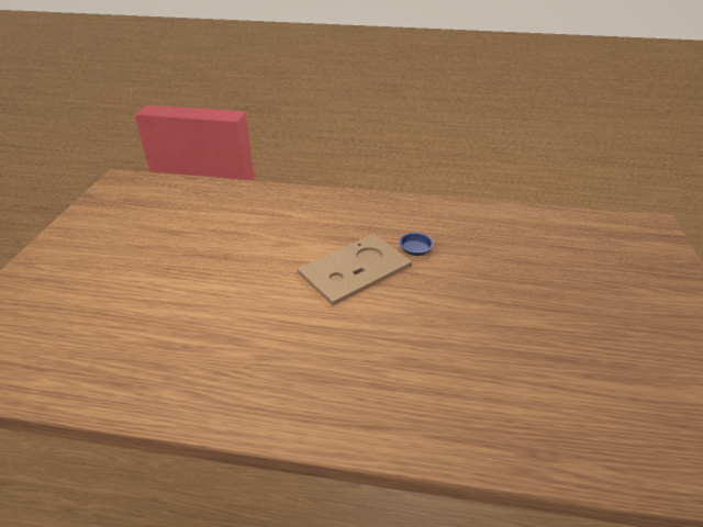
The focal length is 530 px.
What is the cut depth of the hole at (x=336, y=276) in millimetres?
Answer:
7 mm
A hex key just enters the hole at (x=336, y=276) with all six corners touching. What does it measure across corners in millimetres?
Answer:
24 mm
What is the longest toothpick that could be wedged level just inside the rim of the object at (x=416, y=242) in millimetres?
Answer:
55 mm
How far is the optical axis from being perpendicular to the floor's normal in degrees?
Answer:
39 deg
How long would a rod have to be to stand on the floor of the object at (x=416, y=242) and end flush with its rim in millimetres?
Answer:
10 mm
